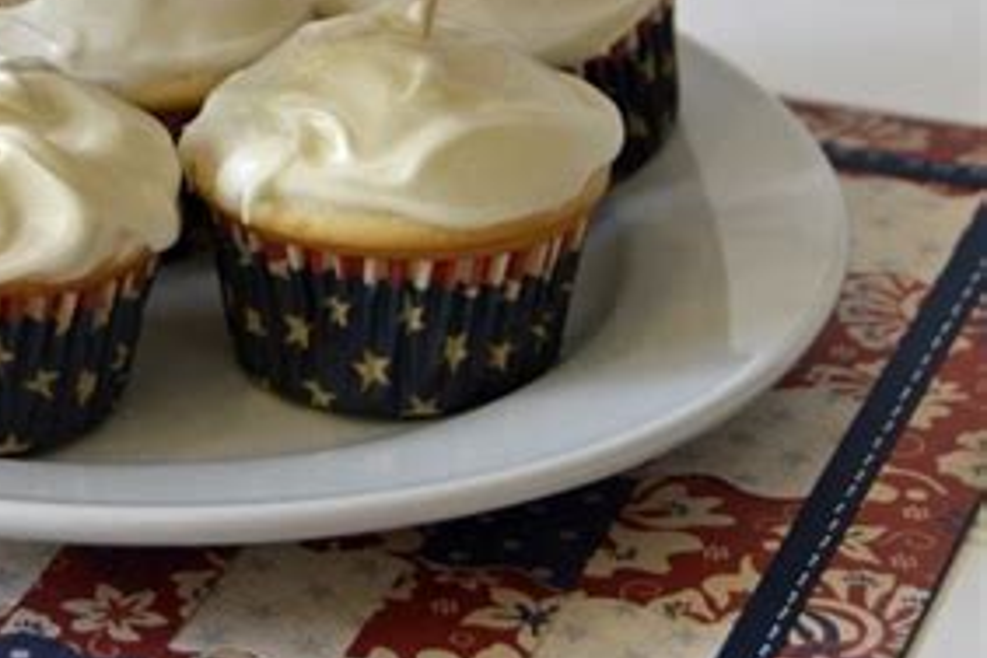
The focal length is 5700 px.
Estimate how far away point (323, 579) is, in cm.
93.4
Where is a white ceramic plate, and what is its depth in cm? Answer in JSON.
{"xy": [180, 411], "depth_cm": 97.5}
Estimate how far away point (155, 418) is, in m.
0.972
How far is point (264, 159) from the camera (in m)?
0.962
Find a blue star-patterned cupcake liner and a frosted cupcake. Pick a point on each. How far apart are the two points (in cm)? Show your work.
Blue star-patterned cupcake liner: pixel (393, 320), depth ≈ 95.7 cm
Frosted cupcake: pixel (400, 211), depth ≈ 95.0 cm
Offset in the image plane ≈ 1.9 cm
Depth offset = 95.7 - 95.0 = 0.7 cm
Total distance = √(offset in the image plane² + depth offset²) = √(1.9² + 0.7²) = 2.0 cm
